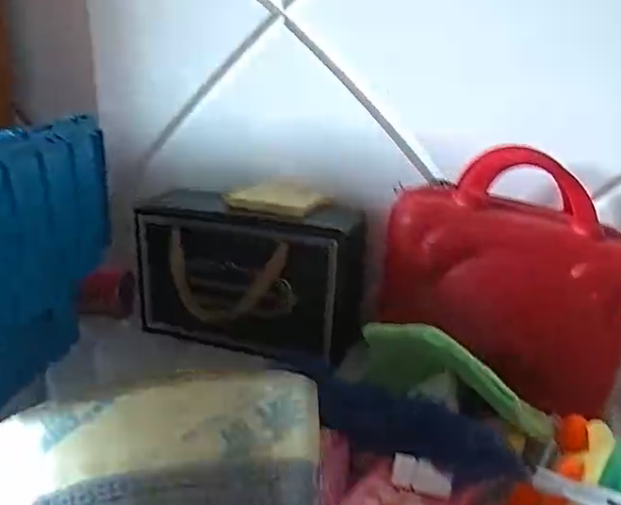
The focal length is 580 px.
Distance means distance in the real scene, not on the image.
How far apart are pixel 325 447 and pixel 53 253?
1.138 feet

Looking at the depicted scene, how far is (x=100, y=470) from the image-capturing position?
0.072 meters

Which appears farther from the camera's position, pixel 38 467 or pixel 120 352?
pixel 120 352

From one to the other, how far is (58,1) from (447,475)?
0.832m

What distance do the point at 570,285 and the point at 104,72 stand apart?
2.254 feet

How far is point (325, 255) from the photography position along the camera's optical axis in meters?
0.668

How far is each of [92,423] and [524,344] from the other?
1.898ft

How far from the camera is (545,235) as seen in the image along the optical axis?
576mm

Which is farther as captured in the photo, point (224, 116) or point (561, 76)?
point (224, 116)

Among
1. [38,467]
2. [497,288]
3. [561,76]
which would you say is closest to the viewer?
[38,467]

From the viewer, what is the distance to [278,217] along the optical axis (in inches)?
27.22

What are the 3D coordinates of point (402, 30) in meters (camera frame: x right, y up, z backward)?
(0.130, 0.282, -0.697)

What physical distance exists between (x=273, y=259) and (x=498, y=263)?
0.259 meters

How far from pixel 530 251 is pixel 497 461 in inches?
9.27

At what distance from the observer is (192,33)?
0.769m

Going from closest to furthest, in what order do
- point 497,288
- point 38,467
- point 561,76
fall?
1. point 38,467
2. point 497,288
3. point 561,76

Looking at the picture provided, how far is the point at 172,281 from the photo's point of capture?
2.405ft

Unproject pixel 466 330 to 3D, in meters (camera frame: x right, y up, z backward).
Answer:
(0.168, -0.073, -0.602)

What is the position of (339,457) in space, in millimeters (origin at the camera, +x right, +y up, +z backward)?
(31, -181, -503)

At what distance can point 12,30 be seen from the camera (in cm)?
82.8

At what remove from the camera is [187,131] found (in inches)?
32.23

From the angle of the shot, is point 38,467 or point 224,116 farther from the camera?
point 224,116

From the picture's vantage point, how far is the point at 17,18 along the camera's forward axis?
2.696ft
